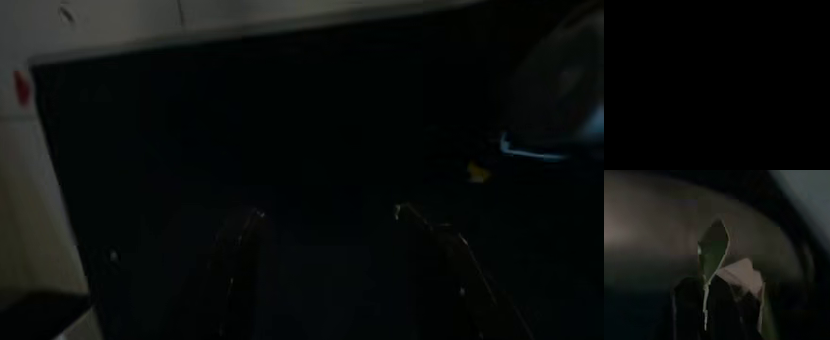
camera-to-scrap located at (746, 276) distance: 0.122 m
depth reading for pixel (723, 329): 0.081 m
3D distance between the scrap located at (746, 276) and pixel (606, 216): 0.125 m
